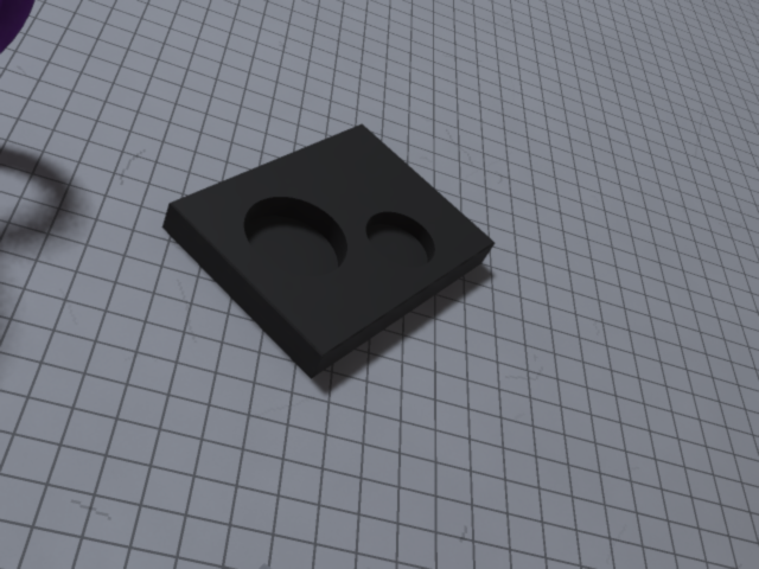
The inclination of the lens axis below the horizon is 43°.
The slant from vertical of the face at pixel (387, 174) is 90°.
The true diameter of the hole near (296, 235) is 1.3 inches.
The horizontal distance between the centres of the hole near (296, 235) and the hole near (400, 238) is 1.5 inches.
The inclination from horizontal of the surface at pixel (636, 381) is 0°.
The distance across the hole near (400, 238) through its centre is 1.0 inches.
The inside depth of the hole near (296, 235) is 0.4 inches.
